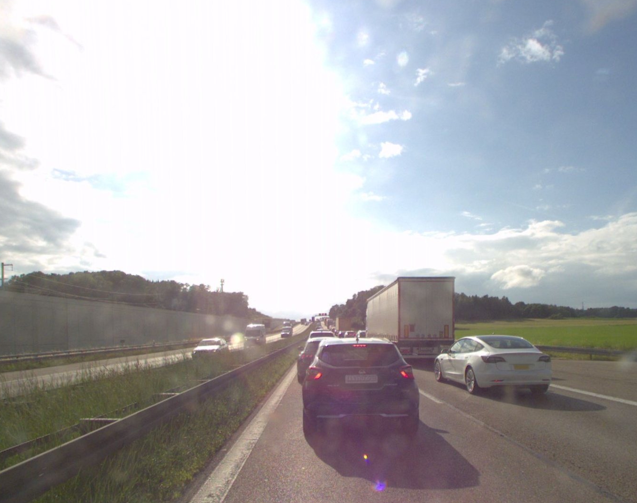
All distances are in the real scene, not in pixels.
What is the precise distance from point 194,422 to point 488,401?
671cm

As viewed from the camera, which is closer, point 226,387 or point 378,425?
point 378,425

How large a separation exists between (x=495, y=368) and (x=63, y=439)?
9325 millimetres

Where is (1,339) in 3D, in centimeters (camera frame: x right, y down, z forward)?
(-2475, 680, 3496)

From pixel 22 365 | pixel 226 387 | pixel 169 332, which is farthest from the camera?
pixel 169 332

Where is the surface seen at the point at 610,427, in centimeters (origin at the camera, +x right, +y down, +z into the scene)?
(453, 267, 681)

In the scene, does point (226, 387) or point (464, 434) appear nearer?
point (464, 434)

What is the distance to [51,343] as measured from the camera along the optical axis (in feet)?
135

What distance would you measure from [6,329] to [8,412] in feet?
128

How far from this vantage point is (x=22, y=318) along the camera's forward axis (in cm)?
3776

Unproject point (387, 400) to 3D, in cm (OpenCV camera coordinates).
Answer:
(99, 209, 630)

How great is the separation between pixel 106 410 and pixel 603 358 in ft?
83.1

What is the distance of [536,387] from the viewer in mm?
10977

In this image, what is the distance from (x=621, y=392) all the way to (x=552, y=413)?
410 centimetres

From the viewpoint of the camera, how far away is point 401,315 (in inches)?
827

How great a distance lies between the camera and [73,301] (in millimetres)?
46140

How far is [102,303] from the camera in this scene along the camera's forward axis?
52.3m

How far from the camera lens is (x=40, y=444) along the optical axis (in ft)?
12.1

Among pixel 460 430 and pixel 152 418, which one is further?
pixel 460 430

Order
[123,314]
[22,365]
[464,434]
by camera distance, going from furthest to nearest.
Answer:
[123,314] → [22,365] → [464,434]

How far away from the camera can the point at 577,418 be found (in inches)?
296

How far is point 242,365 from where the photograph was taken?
39.5 feet

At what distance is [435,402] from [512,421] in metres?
2.30
